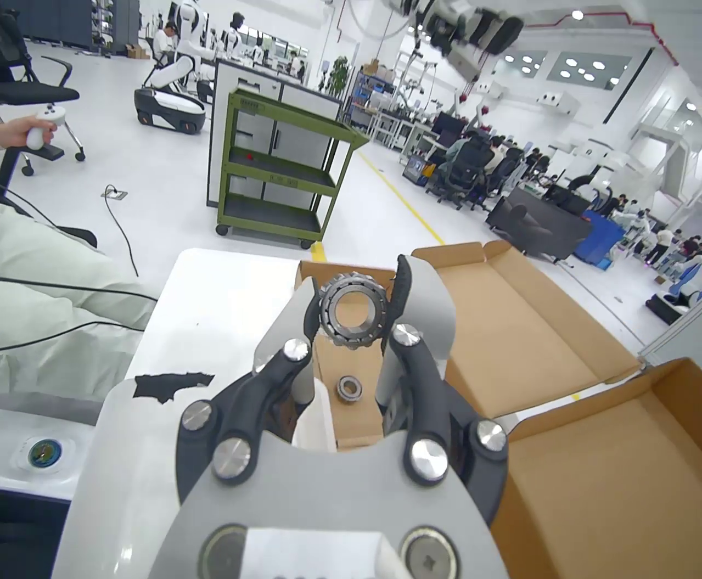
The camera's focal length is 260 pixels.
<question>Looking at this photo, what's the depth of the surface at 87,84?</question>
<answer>around 9.2 feet</answer>
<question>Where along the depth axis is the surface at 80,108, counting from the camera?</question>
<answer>around 7.3 feet</answer>
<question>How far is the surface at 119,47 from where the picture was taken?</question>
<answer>around 12.5 feet</answer>
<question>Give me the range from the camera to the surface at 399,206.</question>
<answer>around 9.6 feet</answer>
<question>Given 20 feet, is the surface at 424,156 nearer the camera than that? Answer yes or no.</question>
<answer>yes</answer>
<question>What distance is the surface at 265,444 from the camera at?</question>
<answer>around 0.2 feet</answer>
